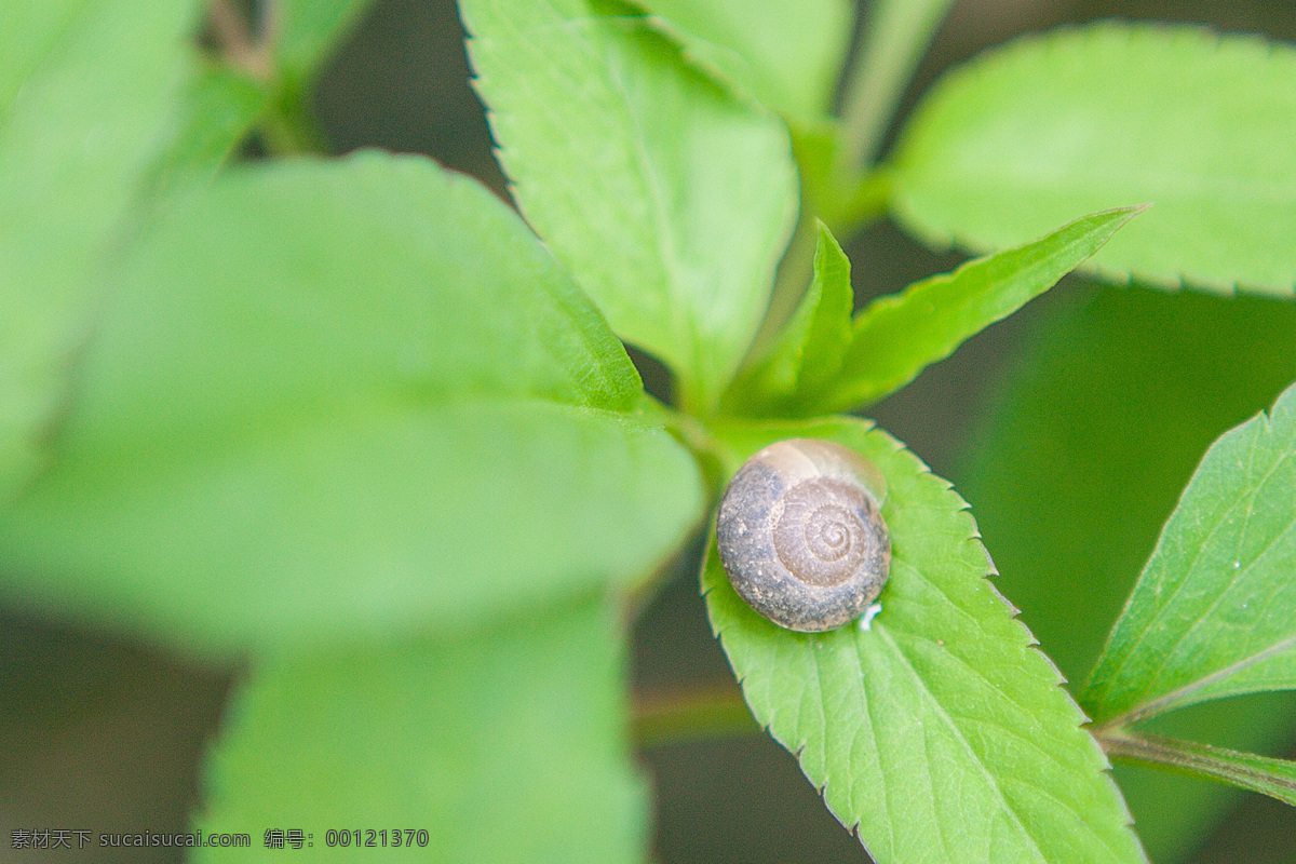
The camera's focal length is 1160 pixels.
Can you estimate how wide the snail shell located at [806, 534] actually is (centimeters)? 1.2
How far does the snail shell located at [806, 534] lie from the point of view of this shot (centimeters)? 7.4
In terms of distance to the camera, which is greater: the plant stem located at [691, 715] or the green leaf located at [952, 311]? plant stem
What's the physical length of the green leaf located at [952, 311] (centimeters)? 2.5
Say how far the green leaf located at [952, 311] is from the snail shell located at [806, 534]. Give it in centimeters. 1.7
